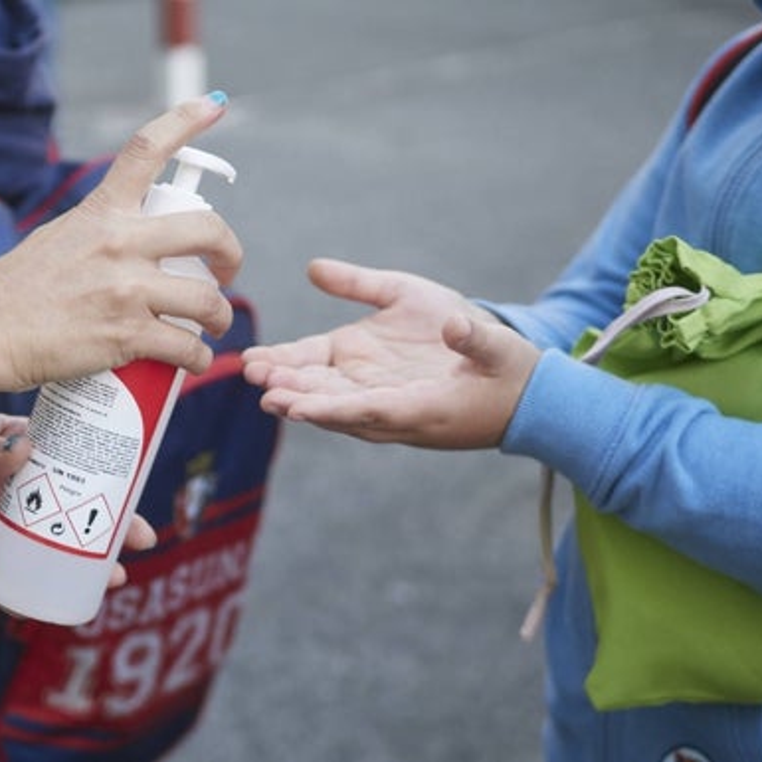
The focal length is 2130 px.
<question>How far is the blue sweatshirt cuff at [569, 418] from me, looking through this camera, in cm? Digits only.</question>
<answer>104.5</answer>
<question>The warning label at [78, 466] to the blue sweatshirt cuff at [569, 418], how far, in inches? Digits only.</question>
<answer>9.6</answer>
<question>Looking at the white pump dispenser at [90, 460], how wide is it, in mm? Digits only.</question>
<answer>59</answer>
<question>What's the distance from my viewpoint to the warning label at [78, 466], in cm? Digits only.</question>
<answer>100.7</answer>
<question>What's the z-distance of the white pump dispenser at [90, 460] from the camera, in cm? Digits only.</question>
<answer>100.6</answer>
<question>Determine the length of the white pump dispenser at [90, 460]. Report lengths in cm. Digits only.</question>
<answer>23.7</answer>
